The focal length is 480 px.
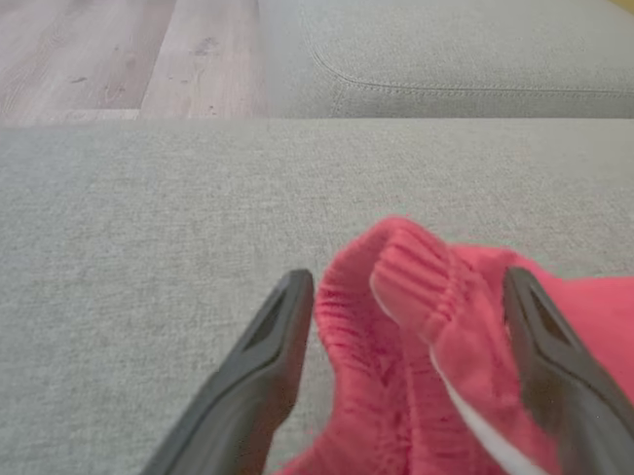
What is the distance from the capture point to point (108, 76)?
121.2 centimetres

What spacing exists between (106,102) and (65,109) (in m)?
0.079

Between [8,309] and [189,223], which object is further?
[189,223]

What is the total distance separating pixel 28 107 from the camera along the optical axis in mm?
1091

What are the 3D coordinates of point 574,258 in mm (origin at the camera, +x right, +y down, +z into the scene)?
(110, 9, 188)

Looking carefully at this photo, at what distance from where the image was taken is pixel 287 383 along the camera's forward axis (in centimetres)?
8.5

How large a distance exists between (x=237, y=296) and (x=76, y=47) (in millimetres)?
1387

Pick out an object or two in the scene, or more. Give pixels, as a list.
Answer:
- gathered elastic waistband (406, 282)

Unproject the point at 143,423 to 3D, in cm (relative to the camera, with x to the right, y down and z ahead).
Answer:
(-4.7, 5.2, 14.1)

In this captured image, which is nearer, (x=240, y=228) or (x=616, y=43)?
(x=240, y=228)

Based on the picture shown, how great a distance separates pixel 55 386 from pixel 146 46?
1.378 m

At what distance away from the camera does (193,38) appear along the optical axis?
1412 mm

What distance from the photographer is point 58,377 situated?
0.503ft

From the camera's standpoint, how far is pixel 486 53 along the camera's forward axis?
1.570 ft

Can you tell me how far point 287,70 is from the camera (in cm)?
55.8

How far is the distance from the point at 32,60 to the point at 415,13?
1.085 meters

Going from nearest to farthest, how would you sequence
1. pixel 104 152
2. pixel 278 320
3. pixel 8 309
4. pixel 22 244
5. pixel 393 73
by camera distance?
pixel 278 320, pixel 8 309, pixel 22 244, pixel 104 152, pixel 393 73

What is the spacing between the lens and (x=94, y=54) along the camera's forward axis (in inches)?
51.26
